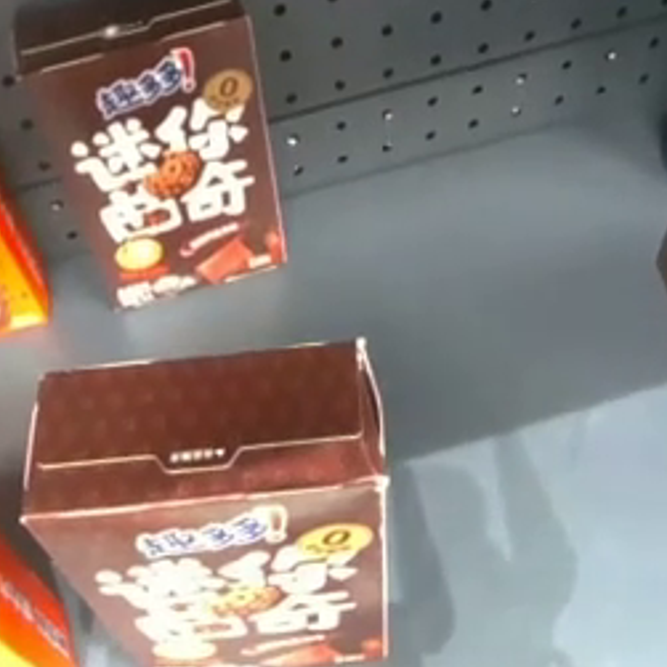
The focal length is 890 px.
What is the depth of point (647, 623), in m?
0.325
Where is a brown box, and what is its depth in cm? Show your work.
Position in the image: (205, 469)
Opposite edges: (34, 533), (383, 499)
Size in pixels = √((383 - 34)² + (533 - 499)²) = 351 px
Physical size ≈ 8.6 cm
Distance from the camera = focal length · physical size / size in pixels = 890 · 8.6 / 351 = 21.8 cm
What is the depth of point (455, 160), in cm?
48.3
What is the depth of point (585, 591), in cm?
33.4
